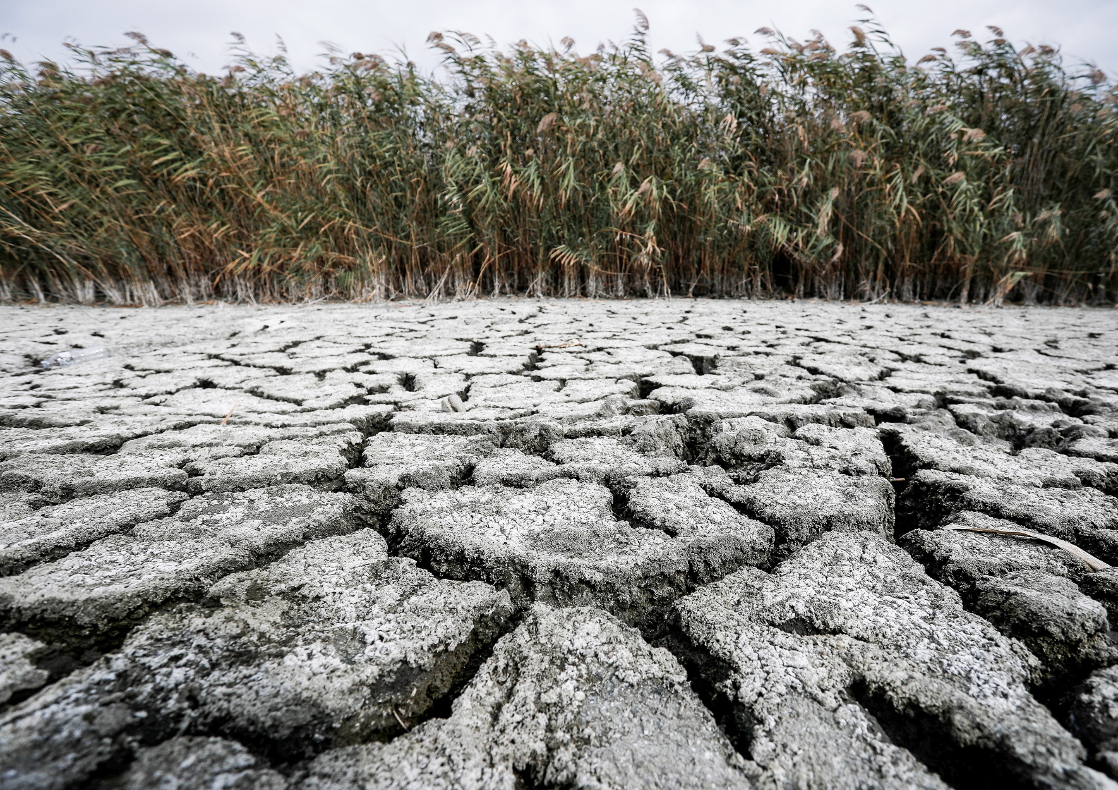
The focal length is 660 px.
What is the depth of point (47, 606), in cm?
57.3
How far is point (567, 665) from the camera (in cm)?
54.9
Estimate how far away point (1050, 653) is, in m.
0.551
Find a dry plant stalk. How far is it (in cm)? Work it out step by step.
Pixel: (1050, 540)
Edges: (945, 526), (1110, 566)
Size in the image = sqrt((1110 - 945)^2 + (566 - 526)^2) = 170 px
Real size ≈ 17.0 cm
Depth = focal length * real size / size in the image = 660 * 17.0 / 170 = 66.0 cm
